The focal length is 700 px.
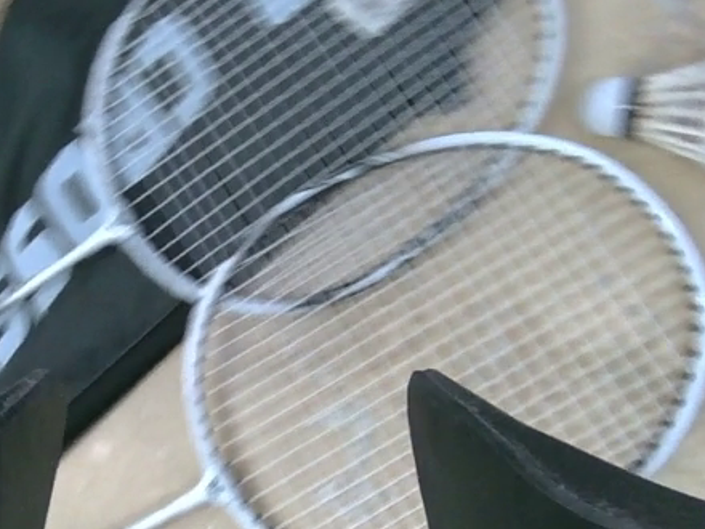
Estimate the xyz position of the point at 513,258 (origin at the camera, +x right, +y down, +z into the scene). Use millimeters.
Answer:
(74, -2, 347)

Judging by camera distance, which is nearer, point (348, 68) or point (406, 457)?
point (406, 457)

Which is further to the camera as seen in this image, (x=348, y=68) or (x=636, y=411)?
(x=348, y=68)

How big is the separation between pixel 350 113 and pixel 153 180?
11.0cm

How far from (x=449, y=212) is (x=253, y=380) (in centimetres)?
12.8

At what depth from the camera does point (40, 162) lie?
376mm

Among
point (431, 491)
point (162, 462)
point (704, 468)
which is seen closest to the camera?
point (431, 491)

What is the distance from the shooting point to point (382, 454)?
0.339m

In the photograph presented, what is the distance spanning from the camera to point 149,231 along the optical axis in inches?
14.29

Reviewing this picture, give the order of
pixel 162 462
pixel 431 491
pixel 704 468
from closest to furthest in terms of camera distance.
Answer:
pixel 431 491 → pixel 704 468 → pixel 162 462

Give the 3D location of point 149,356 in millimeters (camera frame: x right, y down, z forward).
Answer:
(-109, 49, 361)

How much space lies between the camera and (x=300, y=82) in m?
0.369

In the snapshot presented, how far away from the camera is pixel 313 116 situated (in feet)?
1.197

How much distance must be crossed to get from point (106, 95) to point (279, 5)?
0.104 m

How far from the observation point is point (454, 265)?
350mm

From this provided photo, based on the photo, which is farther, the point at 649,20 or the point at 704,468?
the point at 649,20

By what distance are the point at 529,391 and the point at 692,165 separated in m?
0.126

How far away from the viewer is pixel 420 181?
354mm

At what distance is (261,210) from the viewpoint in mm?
359

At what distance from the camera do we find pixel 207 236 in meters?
0.360

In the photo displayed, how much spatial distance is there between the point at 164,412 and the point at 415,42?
0.753ft

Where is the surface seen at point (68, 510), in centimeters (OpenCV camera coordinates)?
(-15.6, 13.5, 35.6)

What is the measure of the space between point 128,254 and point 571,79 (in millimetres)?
239
